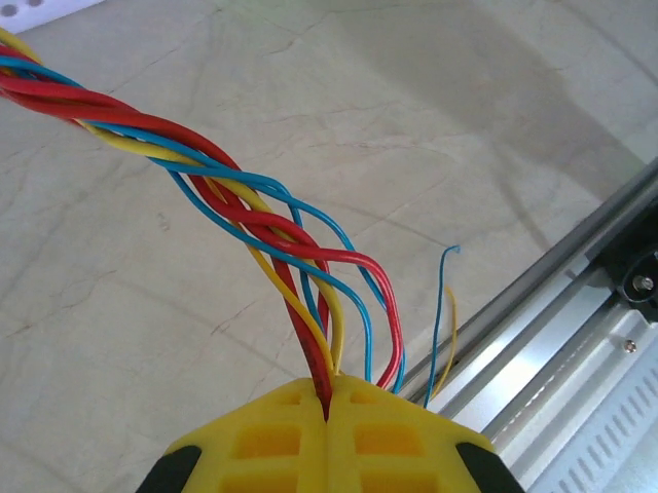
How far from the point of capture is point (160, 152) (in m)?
0.086

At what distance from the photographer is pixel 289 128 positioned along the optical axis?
276 millimetres

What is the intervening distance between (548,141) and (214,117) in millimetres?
270

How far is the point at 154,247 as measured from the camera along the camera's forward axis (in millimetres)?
239

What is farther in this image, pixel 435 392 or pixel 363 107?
pixel 363 107

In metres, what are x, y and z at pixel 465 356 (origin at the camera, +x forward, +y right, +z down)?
(0.275, 0.097, 0.075)

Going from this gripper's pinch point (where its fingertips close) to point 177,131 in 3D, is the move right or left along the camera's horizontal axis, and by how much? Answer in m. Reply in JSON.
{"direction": "left", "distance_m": 0.032}

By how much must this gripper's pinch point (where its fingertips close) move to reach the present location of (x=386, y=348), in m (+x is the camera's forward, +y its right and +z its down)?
(0.169, 0.040, 0.030)

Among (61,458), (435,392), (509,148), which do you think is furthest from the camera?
(509,148)

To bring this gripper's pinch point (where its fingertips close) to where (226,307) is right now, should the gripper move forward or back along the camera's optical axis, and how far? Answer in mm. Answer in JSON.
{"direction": "forward", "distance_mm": 149}

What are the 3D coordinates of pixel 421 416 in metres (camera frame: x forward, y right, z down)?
(0.072, 0.017, 0.030)

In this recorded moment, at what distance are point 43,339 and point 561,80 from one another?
435 millimetres

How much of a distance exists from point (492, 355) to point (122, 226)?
25.6 centimetres

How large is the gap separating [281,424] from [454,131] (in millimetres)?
291

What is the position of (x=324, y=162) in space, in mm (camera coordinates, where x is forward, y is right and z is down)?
(278, 1, -59)

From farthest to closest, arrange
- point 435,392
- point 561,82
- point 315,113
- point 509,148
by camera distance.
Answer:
point 561,82 > point 509,148 > point 315,113 > point 435,392

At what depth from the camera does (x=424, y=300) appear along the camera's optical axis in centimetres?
27.6

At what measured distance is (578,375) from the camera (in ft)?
0.965

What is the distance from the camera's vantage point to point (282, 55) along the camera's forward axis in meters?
0.287

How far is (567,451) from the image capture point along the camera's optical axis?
281 millimetres

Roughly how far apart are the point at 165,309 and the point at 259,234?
0.168 m

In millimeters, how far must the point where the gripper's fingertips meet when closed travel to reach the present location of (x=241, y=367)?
157

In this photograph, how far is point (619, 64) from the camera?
37.8 cm

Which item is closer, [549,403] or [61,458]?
[61,458]

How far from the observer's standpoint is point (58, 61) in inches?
9.68

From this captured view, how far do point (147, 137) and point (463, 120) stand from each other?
0.934 ft

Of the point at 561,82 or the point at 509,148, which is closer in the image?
the point at 509,148
